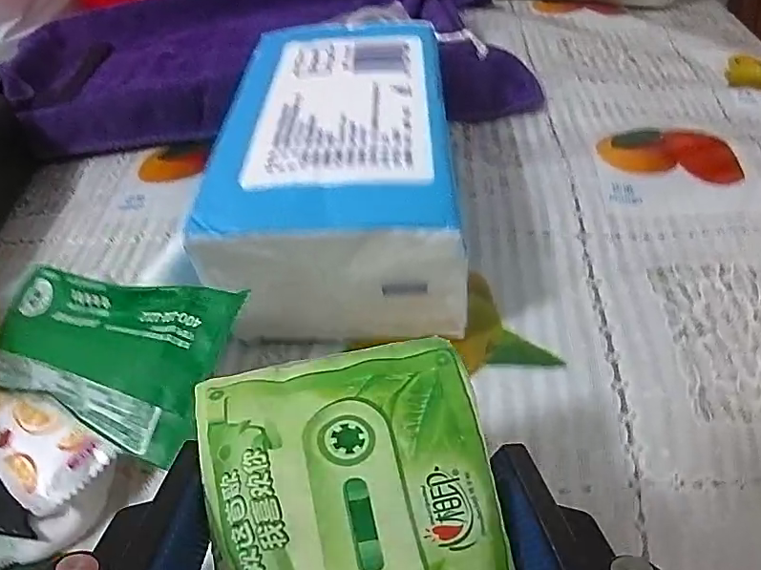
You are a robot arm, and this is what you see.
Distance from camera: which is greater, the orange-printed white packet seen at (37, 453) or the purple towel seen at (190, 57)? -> The more distant is the purple towel.
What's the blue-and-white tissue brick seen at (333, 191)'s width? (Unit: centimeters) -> Roughly 8.7 cm.
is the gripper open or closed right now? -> It's partly open, with its jaws on either side of a light green packet.
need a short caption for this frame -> A gripper around a green cassette-print packet on a fruit-patterned table covering.
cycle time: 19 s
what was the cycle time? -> 19 s
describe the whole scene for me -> A light green packet with a cassette tape design sits between the gripper jaws at the bottom of the view. Behind it is a blue and white pack on a pale cloth printed with fruit, with purple fabric further back. On the left are a darker green wrapper and a small white packet with orange slices printed on it.
